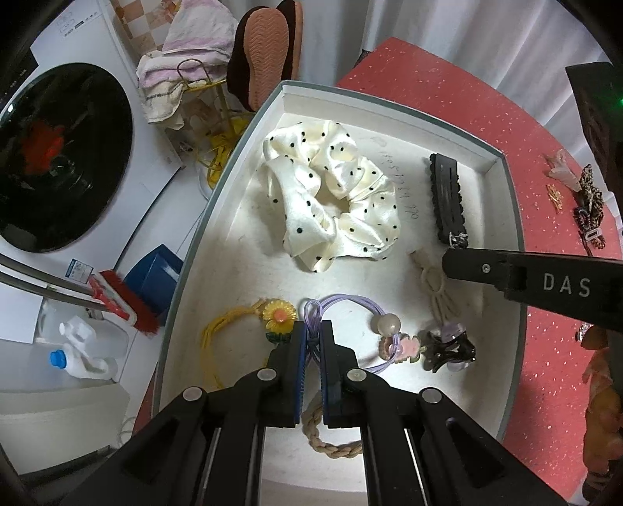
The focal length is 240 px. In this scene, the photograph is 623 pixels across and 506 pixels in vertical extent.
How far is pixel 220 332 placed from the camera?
133 millimetres

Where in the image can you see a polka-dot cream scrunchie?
(331, 195)

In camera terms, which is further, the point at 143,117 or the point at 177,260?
the point at 177,260

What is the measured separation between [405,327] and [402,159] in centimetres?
13.3

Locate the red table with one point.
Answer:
(545, 350)

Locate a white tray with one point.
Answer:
(393, 101)

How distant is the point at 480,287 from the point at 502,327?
3.5 centimetres

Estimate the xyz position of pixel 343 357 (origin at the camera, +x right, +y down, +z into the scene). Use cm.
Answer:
(1.2, 3.7, 9.4)

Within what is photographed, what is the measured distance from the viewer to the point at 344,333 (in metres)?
0.14

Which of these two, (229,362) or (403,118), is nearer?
(229,362)

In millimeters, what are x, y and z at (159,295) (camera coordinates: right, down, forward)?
(-503, 93, 669)

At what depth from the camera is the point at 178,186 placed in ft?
2.58

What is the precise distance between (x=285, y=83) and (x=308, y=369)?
8.34 inches

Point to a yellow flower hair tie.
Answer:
[249,319]

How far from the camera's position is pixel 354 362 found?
0.09 m

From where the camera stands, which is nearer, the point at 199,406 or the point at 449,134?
the point at 199,406

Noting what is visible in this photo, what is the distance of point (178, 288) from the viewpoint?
111 millimetres

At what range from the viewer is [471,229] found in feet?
0.54

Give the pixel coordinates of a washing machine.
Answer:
(51, 156)

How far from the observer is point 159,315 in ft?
1.92

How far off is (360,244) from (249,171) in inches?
3.73

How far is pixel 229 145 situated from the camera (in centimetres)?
75.4

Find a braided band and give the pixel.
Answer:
[327,440]
